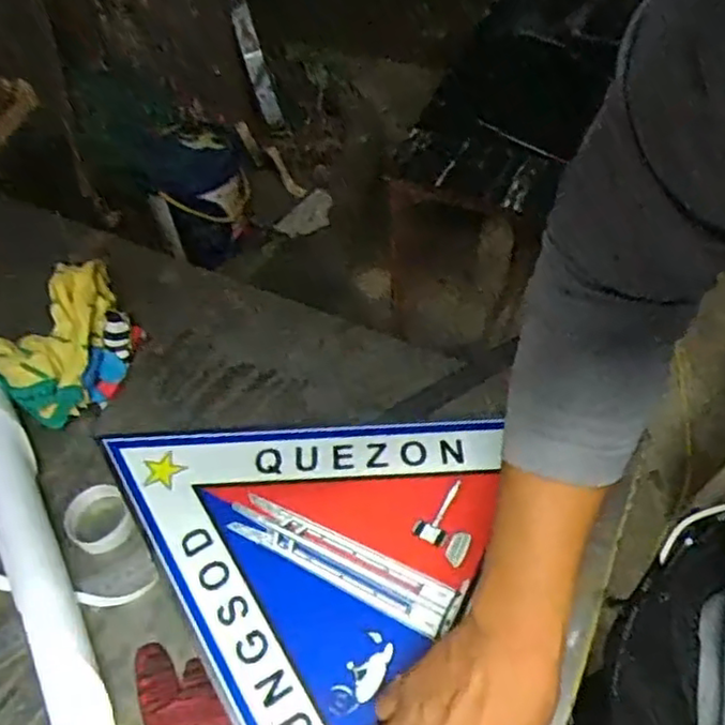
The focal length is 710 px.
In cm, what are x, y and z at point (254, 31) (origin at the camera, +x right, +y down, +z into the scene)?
(-25.2, -77.2, 166.2)

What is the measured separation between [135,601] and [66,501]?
0.12 m

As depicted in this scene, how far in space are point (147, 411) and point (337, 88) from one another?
1.51m

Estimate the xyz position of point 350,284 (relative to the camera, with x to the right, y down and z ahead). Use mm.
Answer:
(-29, -198, 1797)

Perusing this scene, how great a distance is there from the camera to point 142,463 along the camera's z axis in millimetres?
605

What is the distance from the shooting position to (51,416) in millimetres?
682

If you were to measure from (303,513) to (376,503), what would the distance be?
0.06 m

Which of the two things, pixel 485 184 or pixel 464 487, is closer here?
pixel 464 487

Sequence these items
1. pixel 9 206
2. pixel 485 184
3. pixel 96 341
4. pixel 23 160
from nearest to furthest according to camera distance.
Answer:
pixel 96 341 → pixel 9 206 → pixel 23 160 → pixel 485 184

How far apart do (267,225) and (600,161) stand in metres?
1.35

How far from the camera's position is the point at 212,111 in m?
1.57

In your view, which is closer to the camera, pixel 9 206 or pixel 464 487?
pixel 464 487

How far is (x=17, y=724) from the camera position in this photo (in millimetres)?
559

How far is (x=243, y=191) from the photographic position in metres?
1.54

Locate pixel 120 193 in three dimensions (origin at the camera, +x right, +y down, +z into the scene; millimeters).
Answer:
(-463, -324, 1367)

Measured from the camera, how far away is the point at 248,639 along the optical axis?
522 millimetres

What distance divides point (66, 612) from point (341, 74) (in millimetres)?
1751

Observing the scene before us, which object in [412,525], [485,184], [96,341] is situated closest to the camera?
[412,525]

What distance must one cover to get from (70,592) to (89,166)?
945 millimetres

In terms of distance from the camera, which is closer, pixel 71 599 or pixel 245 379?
pixel 71 599

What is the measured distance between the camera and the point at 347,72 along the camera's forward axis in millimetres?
2010

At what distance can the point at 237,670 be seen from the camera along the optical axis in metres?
0.51

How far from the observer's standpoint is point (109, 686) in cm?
57.1
